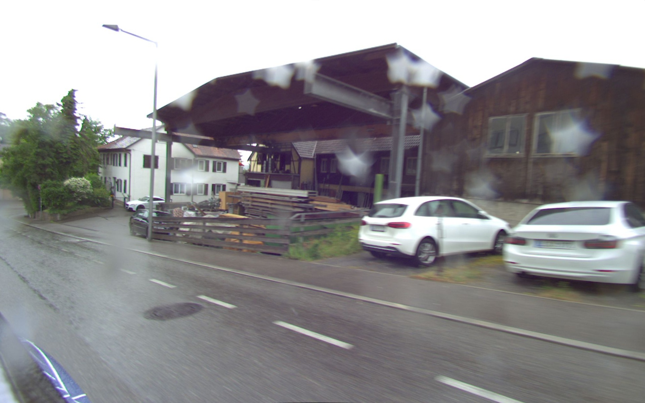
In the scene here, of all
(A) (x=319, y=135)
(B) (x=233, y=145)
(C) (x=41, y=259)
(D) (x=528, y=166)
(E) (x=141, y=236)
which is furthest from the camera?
(B) (x=233, y=145)

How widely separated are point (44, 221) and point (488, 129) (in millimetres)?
35577

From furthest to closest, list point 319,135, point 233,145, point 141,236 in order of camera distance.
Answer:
point 233,145 → point 319,135 → point 141,236

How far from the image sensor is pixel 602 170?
850cm

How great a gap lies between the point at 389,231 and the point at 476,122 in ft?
19.7

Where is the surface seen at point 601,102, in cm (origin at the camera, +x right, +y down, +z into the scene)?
(723, -241, 852)

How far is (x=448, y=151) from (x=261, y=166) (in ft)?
87.4

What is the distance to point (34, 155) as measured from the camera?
3106 centimetres

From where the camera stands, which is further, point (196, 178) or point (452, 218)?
point (196, 178)

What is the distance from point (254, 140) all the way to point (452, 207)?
828 inches

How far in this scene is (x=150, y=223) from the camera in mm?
14216

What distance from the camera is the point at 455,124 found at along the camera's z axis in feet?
37.7

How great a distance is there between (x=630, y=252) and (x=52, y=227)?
31399mm

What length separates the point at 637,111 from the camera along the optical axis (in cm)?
802

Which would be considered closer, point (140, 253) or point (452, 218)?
point (452, 218)

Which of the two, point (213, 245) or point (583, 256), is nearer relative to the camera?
point (583, 256)

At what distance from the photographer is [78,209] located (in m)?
29.7

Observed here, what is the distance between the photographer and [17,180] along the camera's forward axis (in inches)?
1288

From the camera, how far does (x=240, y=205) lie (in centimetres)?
1935

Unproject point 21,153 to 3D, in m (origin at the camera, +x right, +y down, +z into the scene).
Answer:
(-28.44, -4.35, 32.23)

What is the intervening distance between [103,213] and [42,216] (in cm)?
538

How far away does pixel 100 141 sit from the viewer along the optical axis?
47.0 meters

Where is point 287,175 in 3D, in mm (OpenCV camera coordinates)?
(-2826, -2246, 31622)
